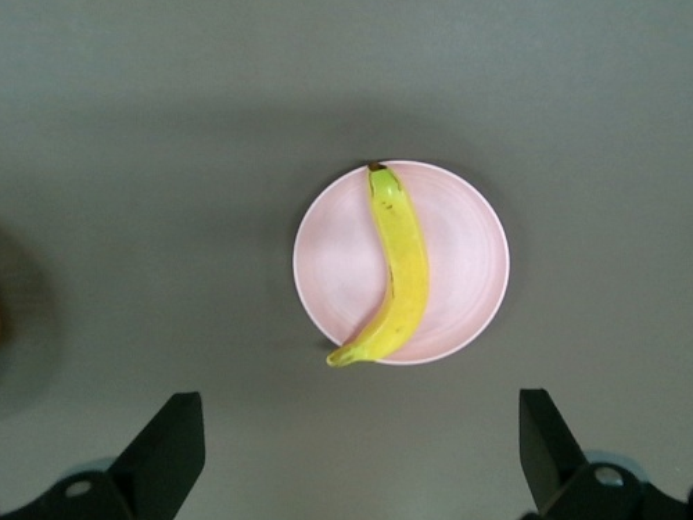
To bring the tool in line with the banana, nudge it right.
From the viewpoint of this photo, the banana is 19.5in away.
